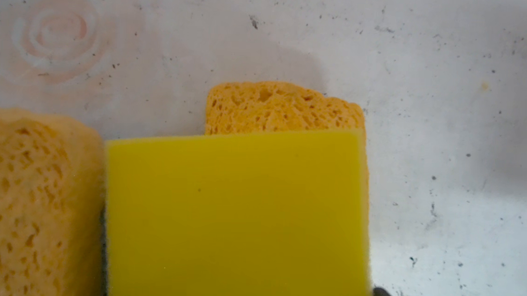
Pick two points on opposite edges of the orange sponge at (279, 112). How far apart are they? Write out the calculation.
Real span ≈ 6.2 cm
Edges: (206, 102), (364, 125)
Apparent span = sqrt((364 - 206)^2 + (125 - 102)^2) = 160 px
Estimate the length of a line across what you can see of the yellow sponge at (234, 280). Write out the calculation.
Real span ≈ 6.7 cm
Edges: (108, 286), (368, 274)
Apparent span = sqrt((368 - 108)^2 + (286 - 274)^2) = 260 px
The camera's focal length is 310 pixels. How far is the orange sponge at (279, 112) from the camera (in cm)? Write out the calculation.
Depth = focal length * real span / apparent span = 310 * 6.2 / 160 = 12.0 cm
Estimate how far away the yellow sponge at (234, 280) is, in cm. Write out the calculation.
Depth = focal length * real span / apparent span = 310 * 6.7 / 260 = 8.0 cm
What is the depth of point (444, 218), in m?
0.161
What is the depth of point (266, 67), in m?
0.151
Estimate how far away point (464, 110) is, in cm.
16.5
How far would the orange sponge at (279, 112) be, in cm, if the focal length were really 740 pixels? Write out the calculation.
Depth = focal length * real span / apparent span = 740 * 6.2 / 160 = 28.7 cm
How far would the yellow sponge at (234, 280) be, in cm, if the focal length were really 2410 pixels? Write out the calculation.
Depth = focal length * real span / apparent span = 2410 * 6.7 / 260 = 62.1 cm
